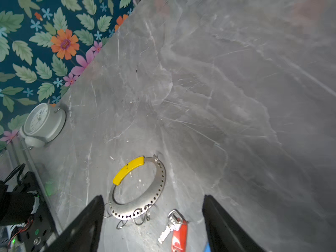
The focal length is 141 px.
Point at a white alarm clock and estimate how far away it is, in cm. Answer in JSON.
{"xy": [43, 122], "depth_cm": 40.9}
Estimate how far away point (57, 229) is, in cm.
7.3
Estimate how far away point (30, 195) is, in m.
0.340
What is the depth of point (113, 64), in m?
0.488
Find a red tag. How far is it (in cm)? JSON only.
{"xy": [180, 234], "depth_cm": 22.3}
